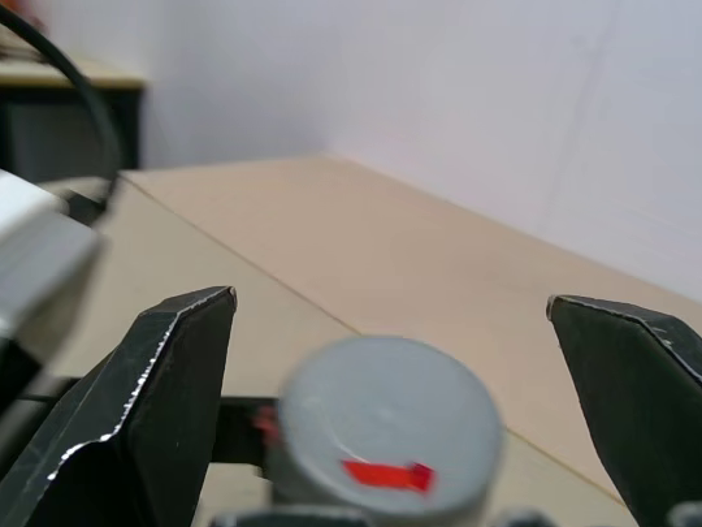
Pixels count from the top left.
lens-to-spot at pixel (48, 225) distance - 112 millimeters
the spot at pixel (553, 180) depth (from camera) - 640 millimeters
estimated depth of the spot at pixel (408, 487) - 119 millimeters
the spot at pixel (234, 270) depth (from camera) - 468 millimeters
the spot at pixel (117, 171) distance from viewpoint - 179 millimeters
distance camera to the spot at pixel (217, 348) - 92 millimeters
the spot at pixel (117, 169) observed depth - 179 millimeters
